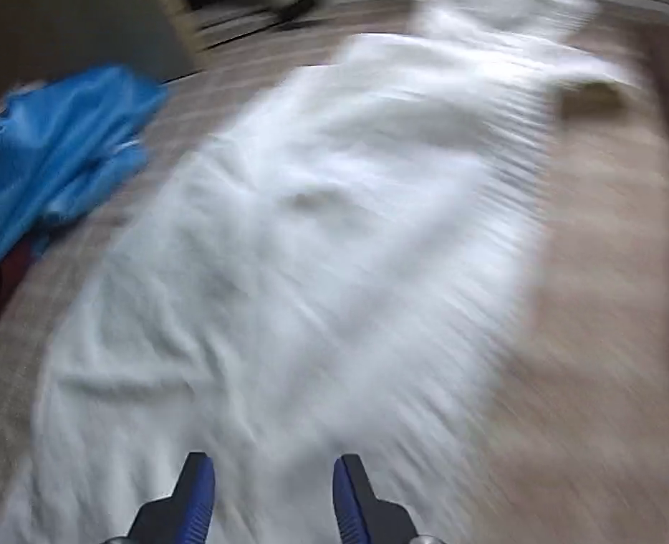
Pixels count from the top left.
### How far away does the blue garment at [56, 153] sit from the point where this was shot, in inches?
12.8

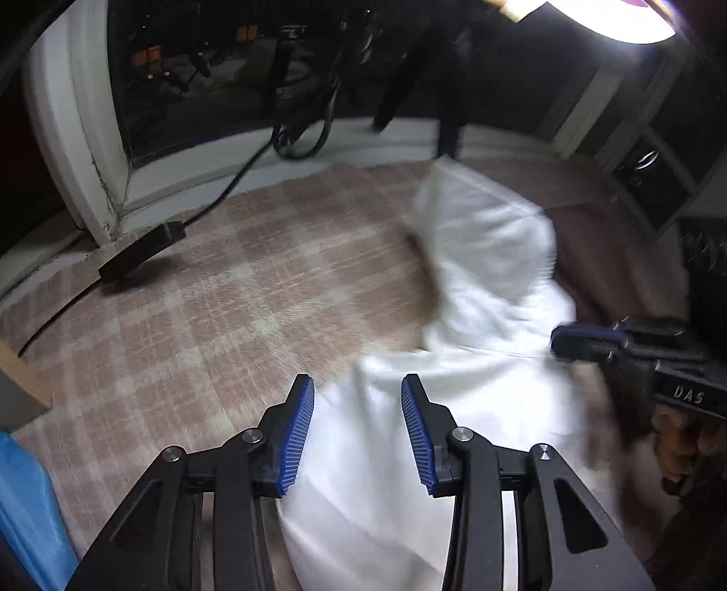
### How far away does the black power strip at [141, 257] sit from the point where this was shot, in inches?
5.0

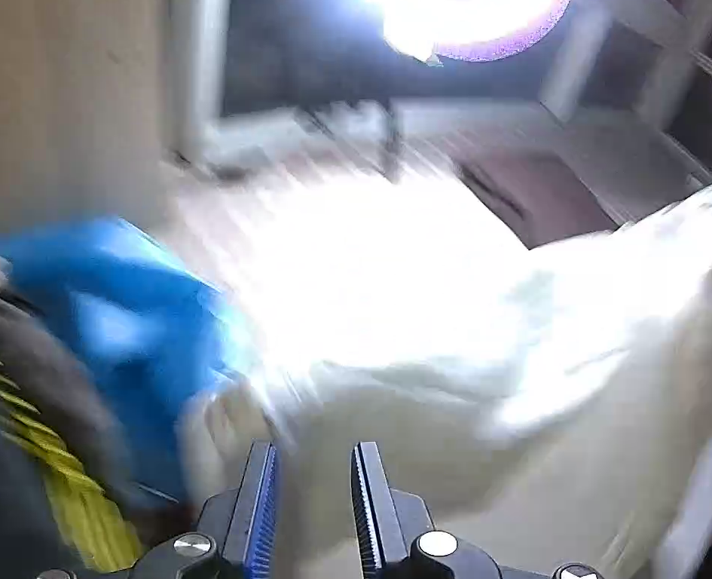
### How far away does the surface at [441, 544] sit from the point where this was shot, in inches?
2.8

